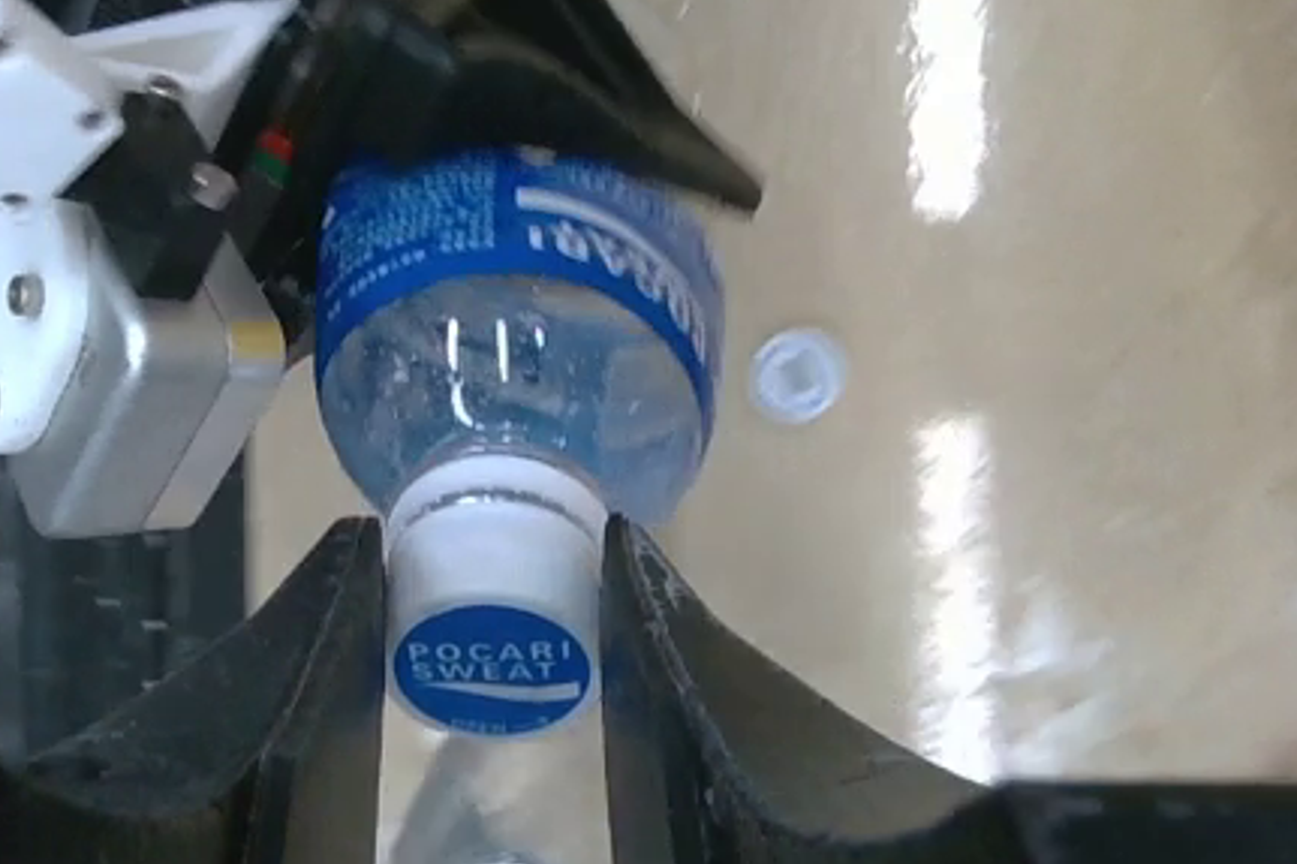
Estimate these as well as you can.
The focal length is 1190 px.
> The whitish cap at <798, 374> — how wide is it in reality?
2.9 cm
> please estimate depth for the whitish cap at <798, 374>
37.8 cm
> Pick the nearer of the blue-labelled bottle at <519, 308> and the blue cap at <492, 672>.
The blue cap
